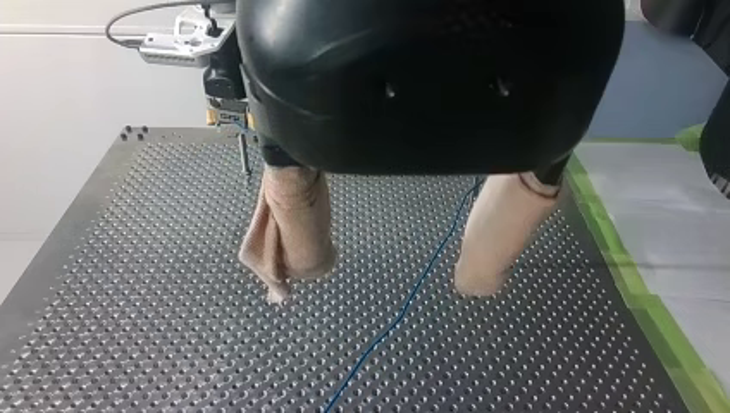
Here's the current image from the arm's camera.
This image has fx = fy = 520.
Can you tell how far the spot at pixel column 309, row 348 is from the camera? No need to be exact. 61 cm
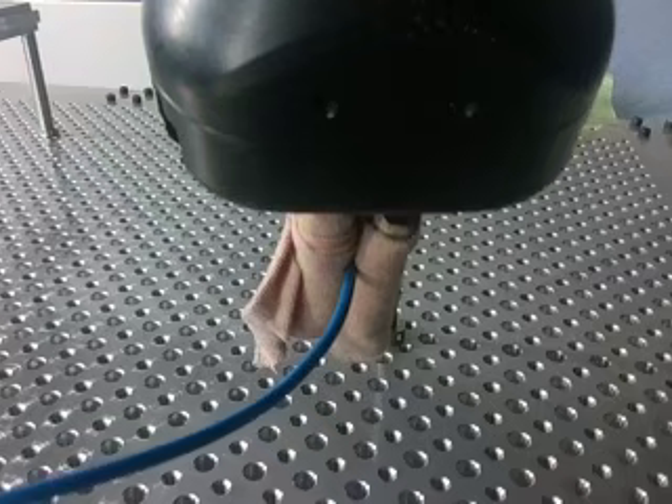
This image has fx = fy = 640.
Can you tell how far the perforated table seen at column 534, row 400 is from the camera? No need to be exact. 28 cm
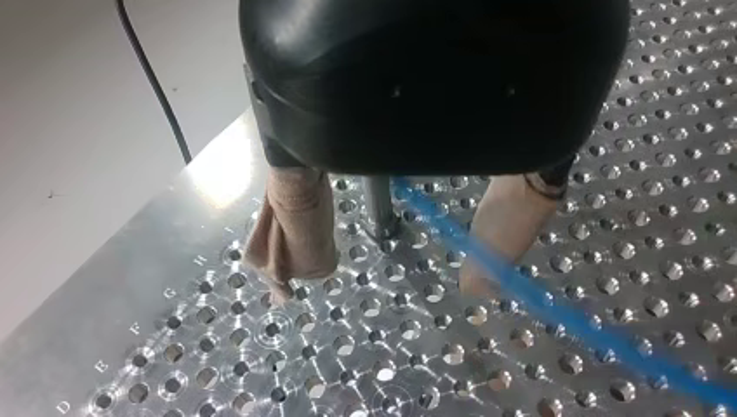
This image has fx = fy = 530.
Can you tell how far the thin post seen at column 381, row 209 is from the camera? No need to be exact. 23 cm
